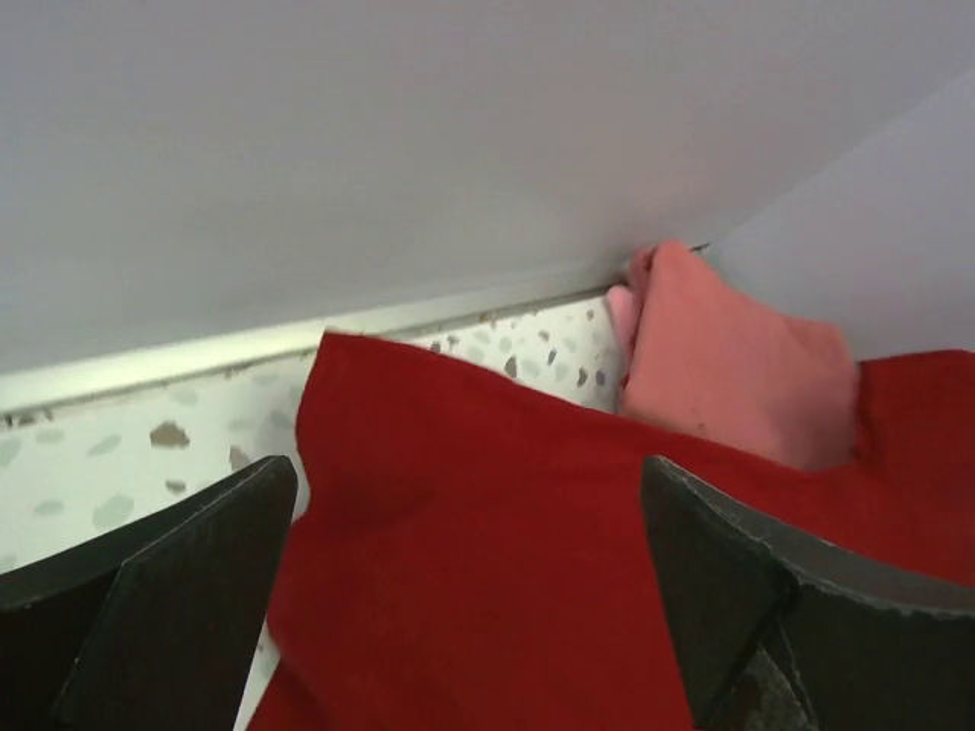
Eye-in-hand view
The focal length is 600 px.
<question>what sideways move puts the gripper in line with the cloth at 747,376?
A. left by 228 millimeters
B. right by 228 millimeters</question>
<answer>B</answer>
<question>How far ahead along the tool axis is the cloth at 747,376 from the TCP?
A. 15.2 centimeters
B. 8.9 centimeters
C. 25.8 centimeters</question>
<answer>C</answer>
